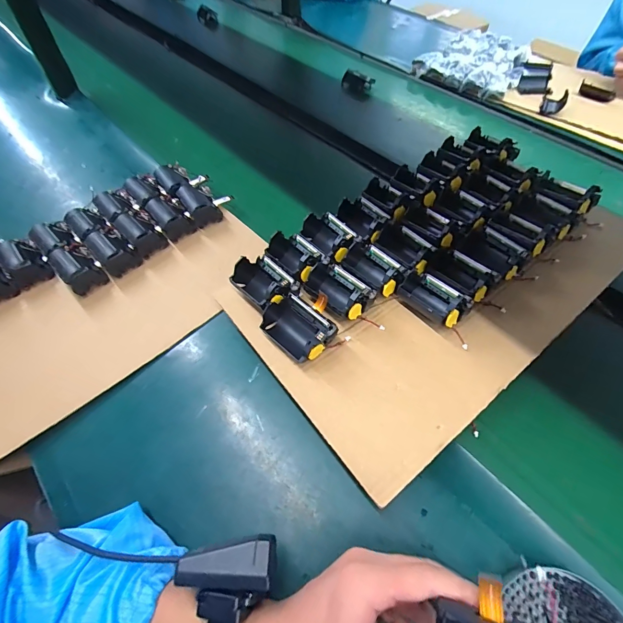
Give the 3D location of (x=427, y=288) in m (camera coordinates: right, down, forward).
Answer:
(0.139, -0.028, 0.422)

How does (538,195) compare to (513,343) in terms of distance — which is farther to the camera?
(538,195)

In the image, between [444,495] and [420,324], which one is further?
[420,324]

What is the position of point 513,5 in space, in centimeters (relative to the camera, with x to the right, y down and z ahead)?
(78.8, -119.3, 137.8)

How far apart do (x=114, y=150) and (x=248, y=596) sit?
2.347ft

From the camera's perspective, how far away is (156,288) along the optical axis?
555 millimetres

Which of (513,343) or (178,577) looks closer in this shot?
(178,577)

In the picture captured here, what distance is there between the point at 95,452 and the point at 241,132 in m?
0.594

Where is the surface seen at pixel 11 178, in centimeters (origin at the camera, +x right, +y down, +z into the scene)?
(-51.3, -22.8, 60.4)

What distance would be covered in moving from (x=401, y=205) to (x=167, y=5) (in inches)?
56.94

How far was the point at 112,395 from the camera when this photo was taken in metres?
0.429

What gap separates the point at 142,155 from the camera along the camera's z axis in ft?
2.089

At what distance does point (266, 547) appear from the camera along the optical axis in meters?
0.262

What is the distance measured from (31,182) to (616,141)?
3.600ft

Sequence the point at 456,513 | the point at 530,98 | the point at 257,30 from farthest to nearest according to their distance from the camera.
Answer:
the point at 257,30 → the point at 530,98 → the point at 456,513

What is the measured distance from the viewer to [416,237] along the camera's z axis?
0.452 metres

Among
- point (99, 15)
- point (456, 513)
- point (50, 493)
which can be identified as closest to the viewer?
point (456, 513)

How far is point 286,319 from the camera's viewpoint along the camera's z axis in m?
0.397

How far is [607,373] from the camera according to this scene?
476 mm

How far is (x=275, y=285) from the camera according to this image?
1.239 ft

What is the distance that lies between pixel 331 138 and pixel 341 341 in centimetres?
47.8

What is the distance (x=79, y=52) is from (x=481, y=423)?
1008mm

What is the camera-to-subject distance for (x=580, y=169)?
2.163ft
